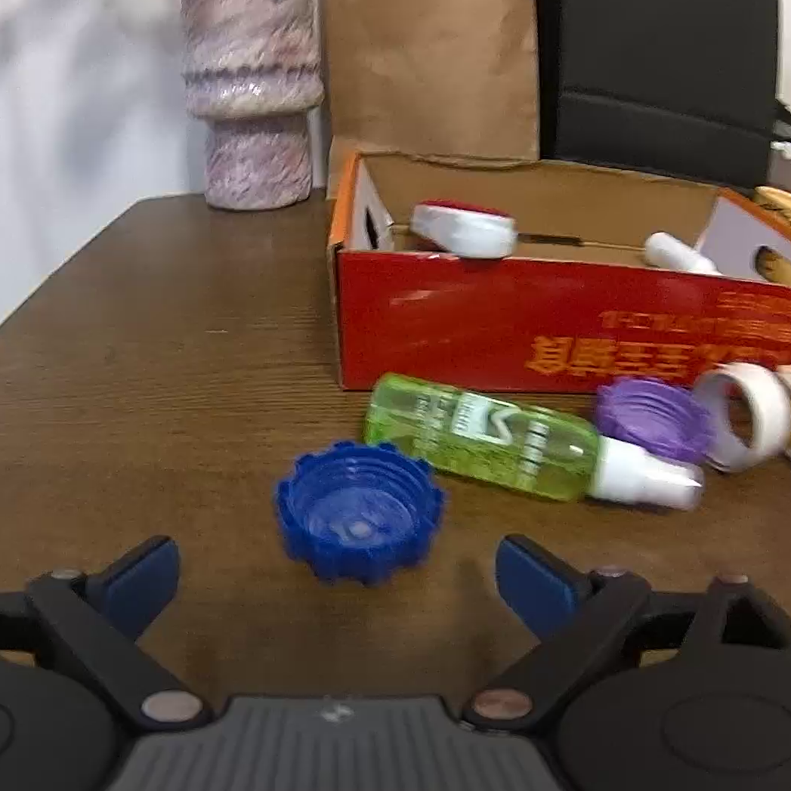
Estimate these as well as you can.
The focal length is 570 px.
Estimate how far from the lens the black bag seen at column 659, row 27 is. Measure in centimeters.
Around 37.8 cm
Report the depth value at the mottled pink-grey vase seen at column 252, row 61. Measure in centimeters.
Around 42.0 cm
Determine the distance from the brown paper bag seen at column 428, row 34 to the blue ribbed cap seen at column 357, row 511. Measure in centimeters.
Around 47.5 cm
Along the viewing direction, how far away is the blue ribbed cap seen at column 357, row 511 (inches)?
Around 7.3 in
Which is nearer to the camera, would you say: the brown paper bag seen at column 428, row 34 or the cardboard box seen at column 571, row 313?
The cardboard box
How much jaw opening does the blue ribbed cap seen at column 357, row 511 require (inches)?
Around 2.1 in
